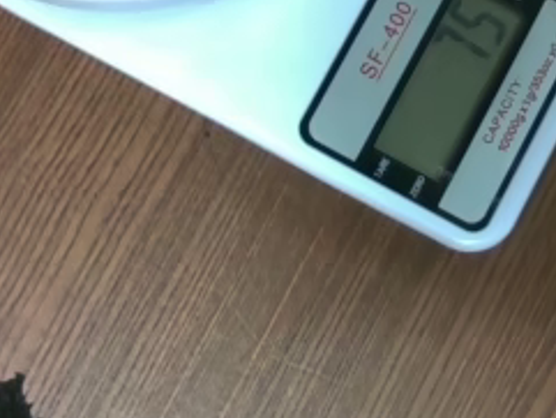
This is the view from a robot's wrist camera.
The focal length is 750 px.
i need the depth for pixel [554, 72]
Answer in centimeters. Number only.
19.2
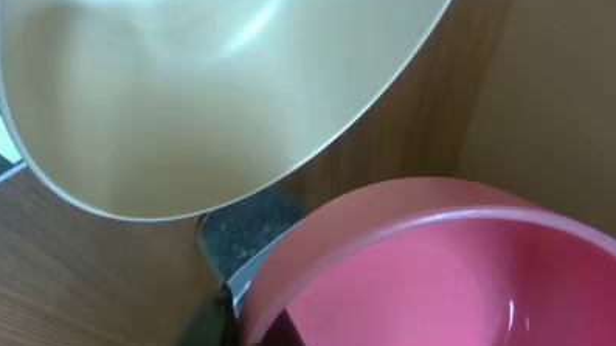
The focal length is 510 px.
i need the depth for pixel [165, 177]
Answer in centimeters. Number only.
17.7
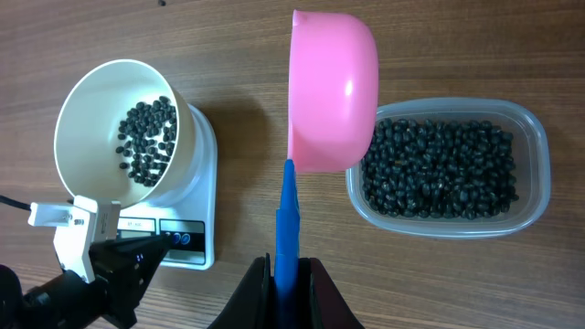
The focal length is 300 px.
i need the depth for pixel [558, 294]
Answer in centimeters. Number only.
28.5
